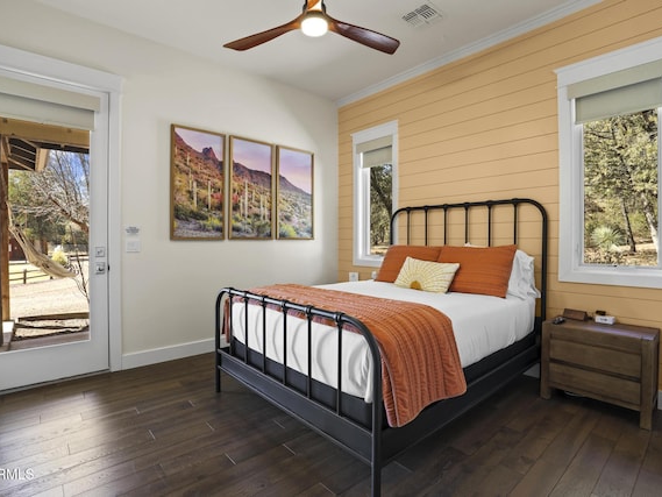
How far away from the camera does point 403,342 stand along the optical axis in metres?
1.71

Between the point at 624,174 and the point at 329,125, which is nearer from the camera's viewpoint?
the point at 624,174

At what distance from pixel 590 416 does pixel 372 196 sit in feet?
10.4

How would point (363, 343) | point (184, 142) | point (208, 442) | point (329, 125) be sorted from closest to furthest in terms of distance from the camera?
point (363, 343) < point (208, 442) < point (184, 142) < point (329, 125)

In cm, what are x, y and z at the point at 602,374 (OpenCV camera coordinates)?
(179, 83, 244)

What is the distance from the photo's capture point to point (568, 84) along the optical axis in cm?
295

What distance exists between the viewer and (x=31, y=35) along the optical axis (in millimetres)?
2769

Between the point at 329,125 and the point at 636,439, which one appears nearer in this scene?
the point at 636,439

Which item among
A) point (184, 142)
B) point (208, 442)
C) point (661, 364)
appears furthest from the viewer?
point (184, 142)

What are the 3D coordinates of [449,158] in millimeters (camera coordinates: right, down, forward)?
(1223, -926, 3772)

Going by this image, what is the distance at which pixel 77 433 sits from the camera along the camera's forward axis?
7.07 feet

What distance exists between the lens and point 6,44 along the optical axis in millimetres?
2669

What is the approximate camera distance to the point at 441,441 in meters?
2.13

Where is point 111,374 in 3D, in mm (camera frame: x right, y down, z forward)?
(-1927, 1100, 3123)

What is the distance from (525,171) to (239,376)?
2914 mm

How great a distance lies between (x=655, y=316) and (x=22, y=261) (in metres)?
4.73

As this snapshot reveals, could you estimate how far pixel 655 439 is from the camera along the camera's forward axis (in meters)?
2.19

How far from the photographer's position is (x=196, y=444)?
6.80ft

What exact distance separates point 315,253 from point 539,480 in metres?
3.39

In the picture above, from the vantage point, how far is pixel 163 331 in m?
3.49

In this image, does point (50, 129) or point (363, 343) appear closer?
point (363, 343)

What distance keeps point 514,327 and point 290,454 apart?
174cm

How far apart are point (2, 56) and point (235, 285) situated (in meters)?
2.68
